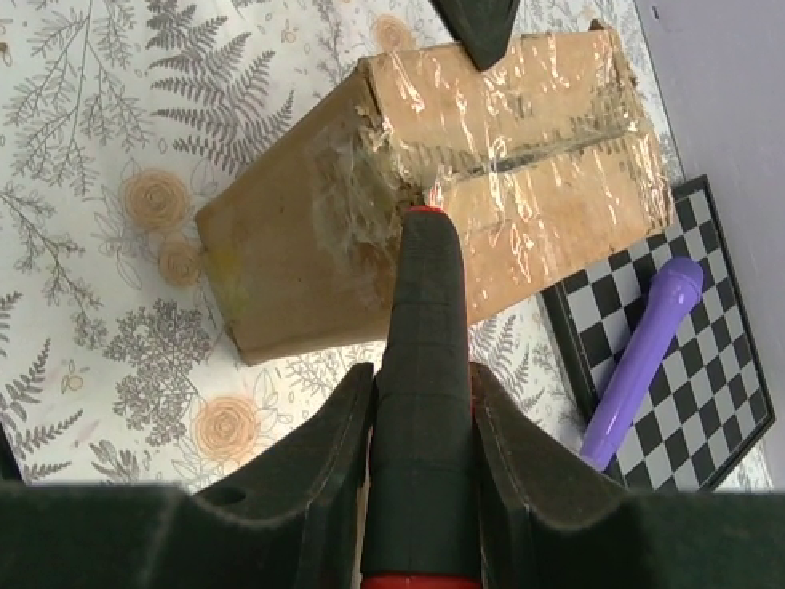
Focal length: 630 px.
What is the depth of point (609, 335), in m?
0.592
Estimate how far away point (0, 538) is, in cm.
3.2
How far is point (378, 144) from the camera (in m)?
0.232
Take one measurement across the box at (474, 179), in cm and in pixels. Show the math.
True size ≈ 26.9 cm
Edges: (200, 230), (657, 146)
Size in the image = √((657 − 200)² + (230 − 146)²) = 465 px
